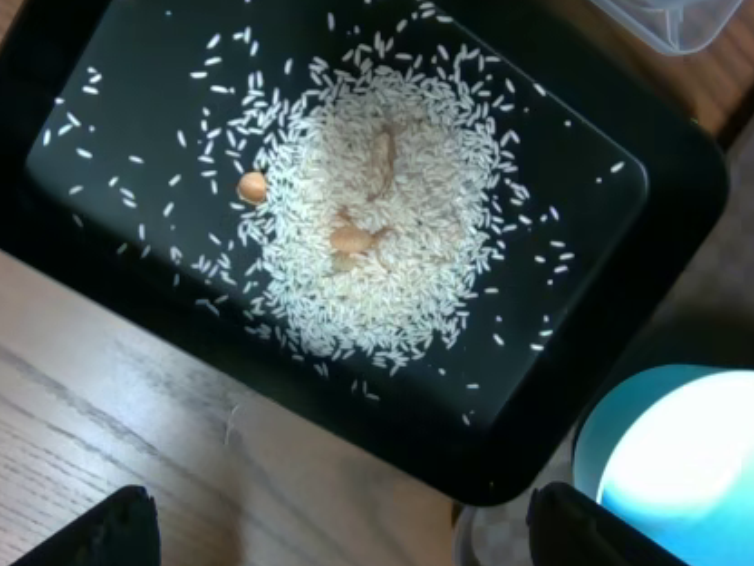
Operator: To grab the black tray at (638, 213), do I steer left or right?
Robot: Right, I think.
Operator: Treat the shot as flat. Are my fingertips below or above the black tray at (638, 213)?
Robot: In the shot, the fingertips are below the black tray at (638, 213).
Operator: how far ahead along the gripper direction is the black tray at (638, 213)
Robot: 20.4 cm ahead.
